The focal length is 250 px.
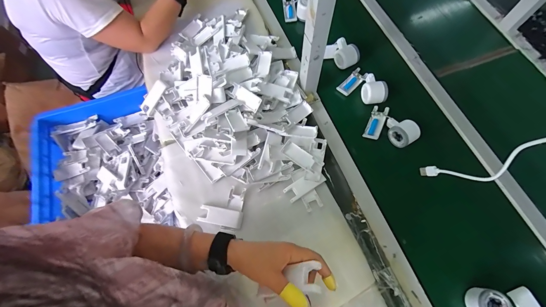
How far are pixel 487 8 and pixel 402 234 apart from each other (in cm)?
83.6

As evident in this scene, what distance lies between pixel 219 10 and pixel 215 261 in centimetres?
78.0

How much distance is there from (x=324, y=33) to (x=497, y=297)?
2.086 ft

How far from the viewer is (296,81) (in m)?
0.702

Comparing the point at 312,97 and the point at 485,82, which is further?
the point at 485,82

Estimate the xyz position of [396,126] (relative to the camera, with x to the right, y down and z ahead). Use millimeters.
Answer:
(317, -69, 650)

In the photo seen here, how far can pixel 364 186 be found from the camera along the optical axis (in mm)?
639

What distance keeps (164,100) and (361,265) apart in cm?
64.1

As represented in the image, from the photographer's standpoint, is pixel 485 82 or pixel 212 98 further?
pixel 485 82

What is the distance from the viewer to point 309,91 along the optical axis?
28.40 inches

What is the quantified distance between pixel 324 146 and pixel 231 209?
0.274 meters

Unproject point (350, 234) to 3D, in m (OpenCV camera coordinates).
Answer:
(0.178, 0.187, 0.586)

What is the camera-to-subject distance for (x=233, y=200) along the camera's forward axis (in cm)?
61.0

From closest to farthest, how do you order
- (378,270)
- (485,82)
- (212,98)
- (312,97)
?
(378,270) < (212,98) < (312,97) < (485,82)

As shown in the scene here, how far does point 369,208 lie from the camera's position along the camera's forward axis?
24.03 inches

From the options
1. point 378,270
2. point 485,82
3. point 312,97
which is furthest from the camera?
point 485,82

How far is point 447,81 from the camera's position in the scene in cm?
89.8

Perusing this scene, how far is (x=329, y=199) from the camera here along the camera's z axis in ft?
1.998

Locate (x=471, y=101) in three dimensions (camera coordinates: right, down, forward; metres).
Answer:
(0.689, -0.180, 0.880)

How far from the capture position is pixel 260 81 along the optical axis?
0.664 meters

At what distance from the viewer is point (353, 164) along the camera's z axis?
0.664m

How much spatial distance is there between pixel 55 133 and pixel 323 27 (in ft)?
2.725

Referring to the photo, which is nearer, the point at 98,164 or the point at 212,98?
the point at 212,98
